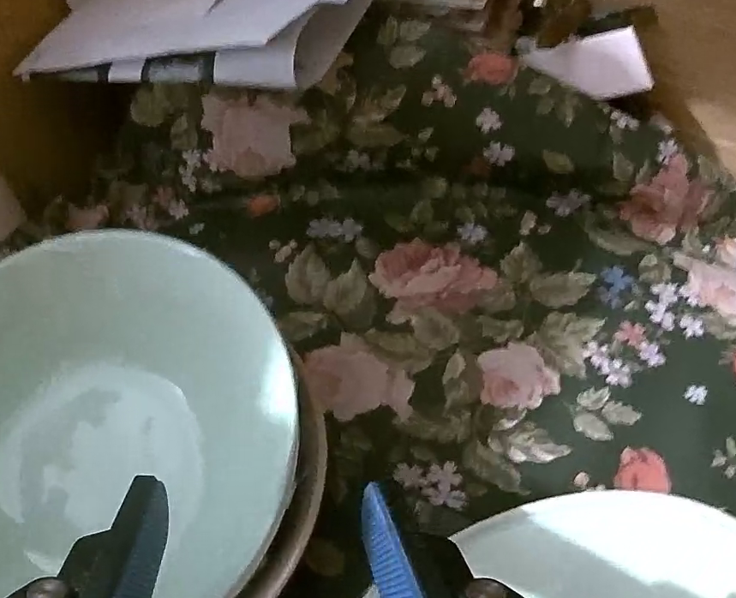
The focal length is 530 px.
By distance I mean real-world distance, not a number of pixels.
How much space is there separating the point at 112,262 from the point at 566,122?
8.23 inches

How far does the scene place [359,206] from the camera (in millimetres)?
293

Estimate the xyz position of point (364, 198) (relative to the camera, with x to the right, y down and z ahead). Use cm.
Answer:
(-0.1, -5.7, 29.5)

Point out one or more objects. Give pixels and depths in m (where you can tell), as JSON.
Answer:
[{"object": "pale green bowl", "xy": [97, 397], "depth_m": 0.151}, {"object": "white plate", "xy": [704, 596]}, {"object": "beige plate", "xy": [277, 568]}]

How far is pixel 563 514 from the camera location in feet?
0.45

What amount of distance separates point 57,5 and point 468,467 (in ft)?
1.20

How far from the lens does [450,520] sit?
0.559 feet

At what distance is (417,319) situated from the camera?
0.24 metres

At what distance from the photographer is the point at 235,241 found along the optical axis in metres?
0.28

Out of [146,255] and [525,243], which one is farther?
[525,243]

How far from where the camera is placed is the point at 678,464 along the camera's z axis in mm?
178

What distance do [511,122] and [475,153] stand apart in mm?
25

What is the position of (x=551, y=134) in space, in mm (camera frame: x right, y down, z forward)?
(91, -80, 238)

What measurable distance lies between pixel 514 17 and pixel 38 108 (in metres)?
0.30

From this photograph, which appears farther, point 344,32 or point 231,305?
point 344,32

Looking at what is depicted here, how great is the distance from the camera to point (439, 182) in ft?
0.94

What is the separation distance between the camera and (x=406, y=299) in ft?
0.81

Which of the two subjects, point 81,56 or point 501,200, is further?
point 501,200
